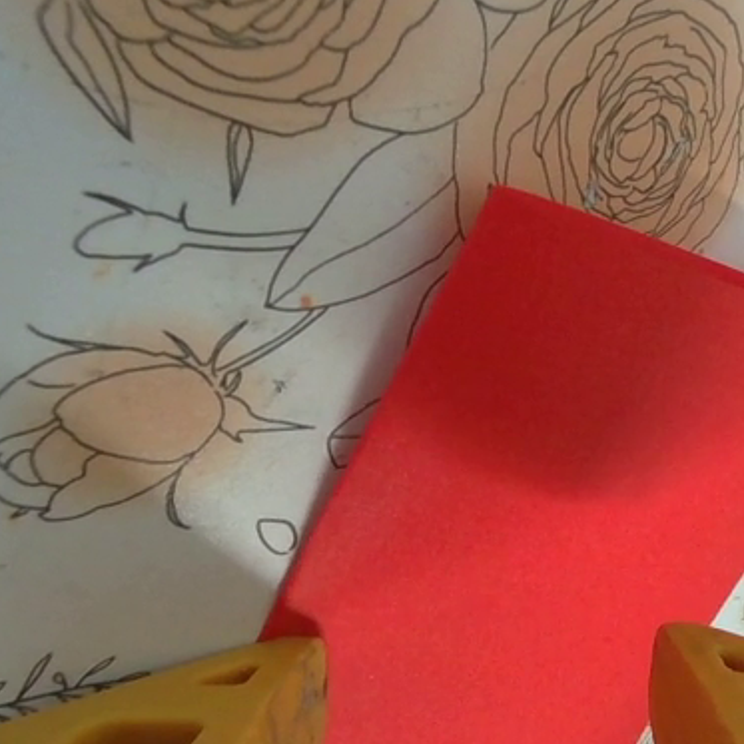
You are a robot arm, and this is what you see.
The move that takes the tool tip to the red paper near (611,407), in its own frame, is 15mm right, 27mm up and 15mm forward.
